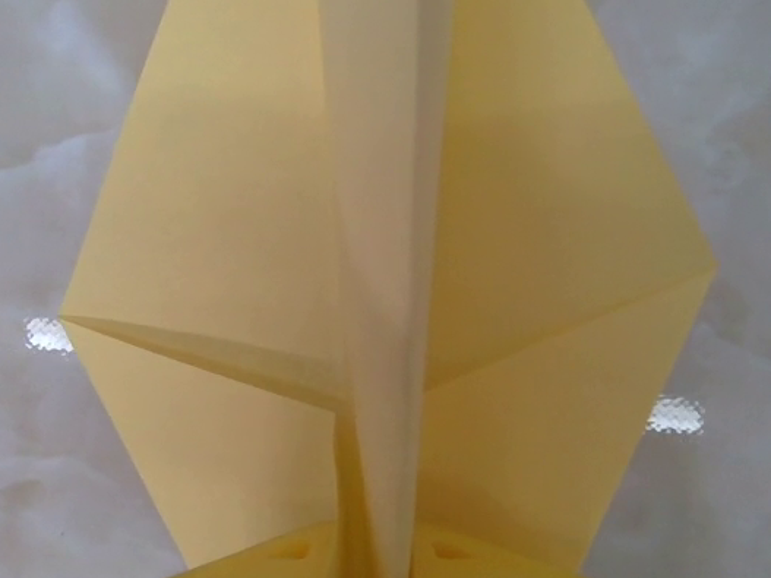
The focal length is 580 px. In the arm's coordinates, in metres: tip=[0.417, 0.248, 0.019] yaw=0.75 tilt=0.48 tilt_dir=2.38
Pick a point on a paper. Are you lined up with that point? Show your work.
Paper: at (348, 145)
Spot straight below the gripper: (374, 548)
Gap right in the picture: about -0.004 m
Gap up in the picture: about 0.066 m
Picture right, in the arm's axes = (cos(yaw), sin(yaw)) = (cos(0.75), sin(0.75)) = (0.732, 0.682)
Picture up, in the arm's axes = (-sin(yaw), cos(yaw)) = (-0.682, 0.732)
Move = gap right * picture right + gap up * picture up = -0.004 * (0.732, 0.682) + 0.066 * (-0.682, 0.732) = (-0.048, 0.046) m
Target = tip + move = (0.417, 0.248) + (-0.048, 0.046) = (0.369, 0.294) m
Length of the move = sqrt((-0.048)^2 + 0.046^2) = 0.066 m
Lined up (within 0.02 m)? 0.066 >= 0.02, so no
